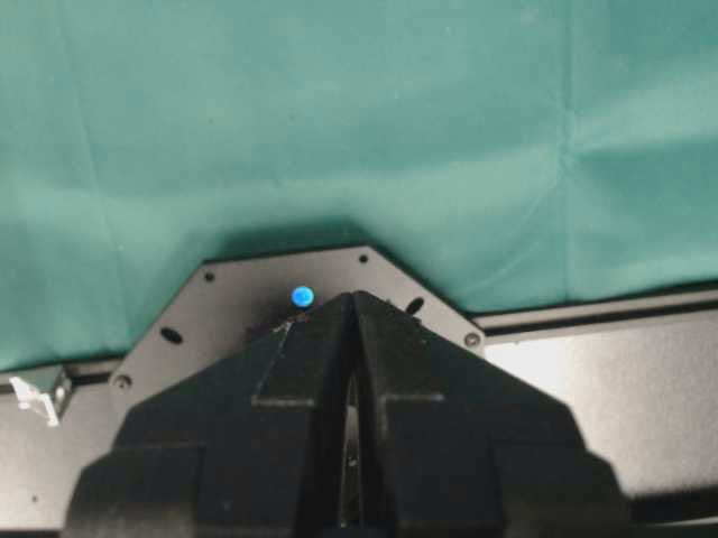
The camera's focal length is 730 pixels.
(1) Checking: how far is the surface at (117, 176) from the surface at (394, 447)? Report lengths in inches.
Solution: 12.0
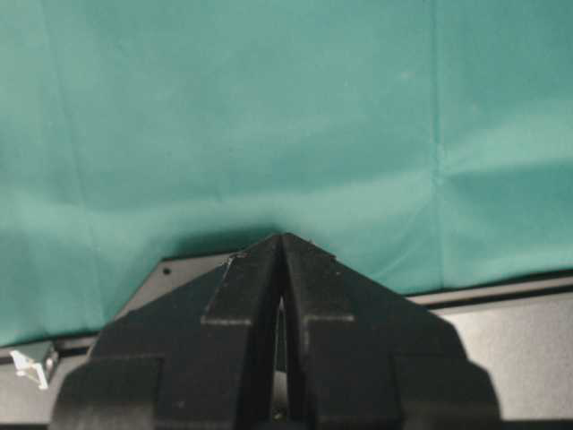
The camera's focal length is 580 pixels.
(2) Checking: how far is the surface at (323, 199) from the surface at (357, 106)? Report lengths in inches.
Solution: 2.5
